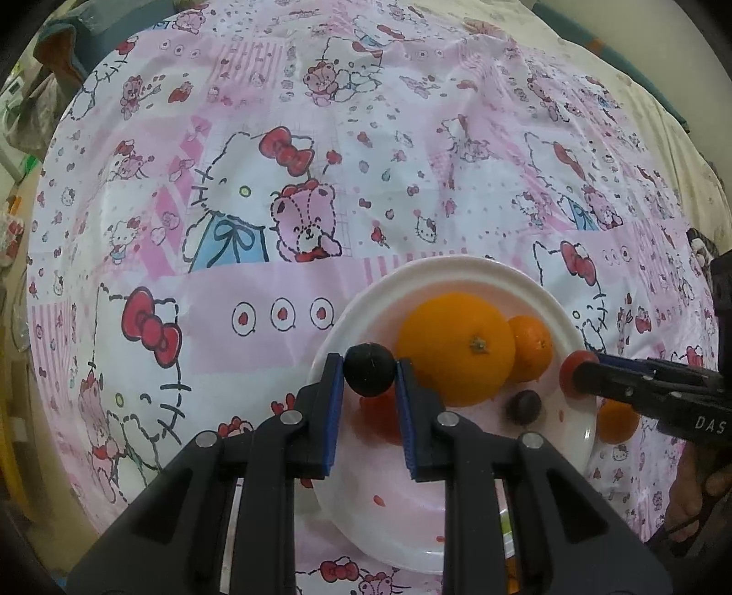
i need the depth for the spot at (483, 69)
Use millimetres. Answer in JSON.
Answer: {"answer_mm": 277}
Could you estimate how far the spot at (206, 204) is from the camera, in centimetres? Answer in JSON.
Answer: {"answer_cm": 16.2}
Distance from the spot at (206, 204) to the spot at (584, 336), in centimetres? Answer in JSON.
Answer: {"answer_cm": 30.1}
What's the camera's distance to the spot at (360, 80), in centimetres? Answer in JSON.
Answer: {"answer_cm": 23.7}
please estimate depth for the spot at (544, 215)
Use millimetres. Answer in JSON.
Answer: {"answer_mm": 213}
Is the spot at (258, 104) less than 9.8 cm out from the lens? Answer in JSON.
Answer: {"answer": false}
